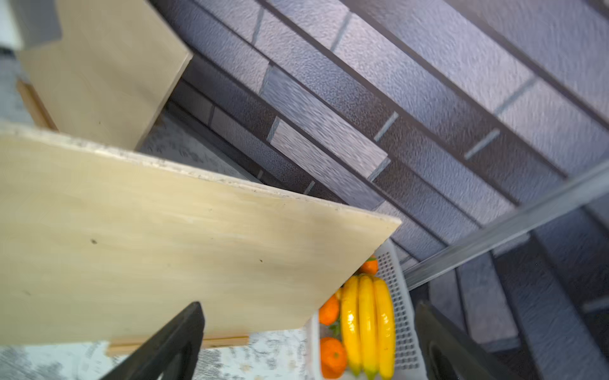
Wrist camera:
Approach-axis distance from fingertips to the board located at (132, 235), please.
~9.0 centimeters.
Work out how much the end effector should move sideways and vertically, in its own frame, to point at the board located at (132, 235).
Left by 15.8 centimeters / down by 3.0 centimeters.
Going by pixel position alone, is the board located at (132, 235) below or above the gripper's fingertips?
Above.
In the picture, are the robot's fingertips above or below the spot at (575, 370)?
Above.
